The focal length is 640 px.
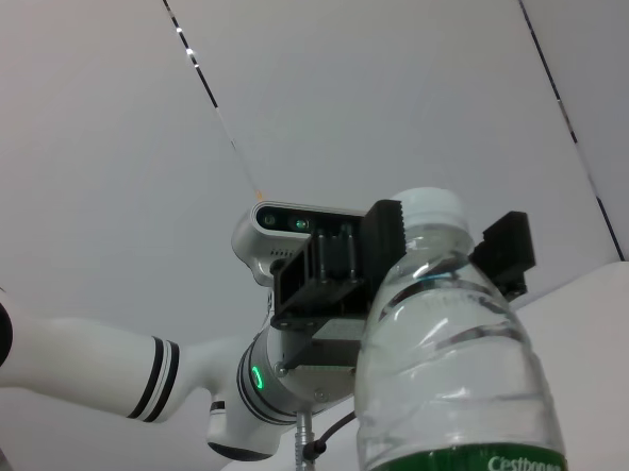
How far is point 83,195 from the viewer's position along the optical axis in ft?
2.483

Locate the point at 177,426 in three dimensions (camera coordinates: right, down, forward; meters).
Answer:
(-0.169, 0.236, 0.795)

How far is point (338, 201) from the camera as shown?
80.8 cm

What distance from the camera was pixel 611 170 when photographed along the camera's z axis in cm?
80.3

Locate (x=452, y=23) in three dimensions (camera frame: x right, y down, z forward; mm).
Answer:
(171, -262, 805)

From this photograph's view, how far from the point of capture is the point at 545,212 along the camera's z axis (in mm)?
850

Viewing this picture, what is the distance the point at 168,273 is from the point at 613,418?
19.71 inches

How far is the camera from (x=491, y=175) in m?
0.835

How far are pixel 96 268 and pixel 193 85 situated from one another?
24.5 cm

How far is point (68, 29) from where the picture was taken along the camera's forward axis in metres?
0.733

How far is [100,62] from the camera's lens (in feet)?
2.438

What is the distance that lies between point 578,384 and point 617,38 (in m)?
0.360

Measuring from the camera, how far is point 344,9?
784 mm

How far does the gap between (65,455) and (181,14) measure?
540mm

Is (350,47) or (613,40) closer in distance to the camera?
(613,40)

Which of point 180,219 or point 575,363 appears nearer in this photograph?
point 575,363

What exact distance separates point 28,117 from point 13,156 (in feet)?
0.157

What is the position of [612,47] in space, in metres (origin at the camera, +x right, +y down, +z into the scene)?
(0.318, -0.201, 0.699)

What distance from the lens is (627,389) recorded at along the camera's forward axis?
0.580 meters

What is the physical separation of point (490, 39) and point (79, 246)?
22.08 inches
